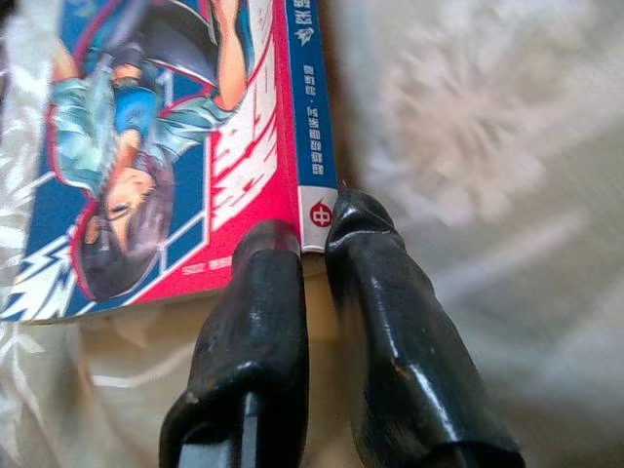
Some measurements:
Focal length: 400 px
(1) Give the depth of the surface at [530, 419] relative to the camera.
Solution: Maybe 80 mm.
(2) what's the gap in depth from the surface at [357, 200] to the surface at [139, 255]
Solution: 56 mm farther.
(3) Please determine whether the surface at [572, 335] is closer to the camera than the surface at [102, 175].
Solution: yes
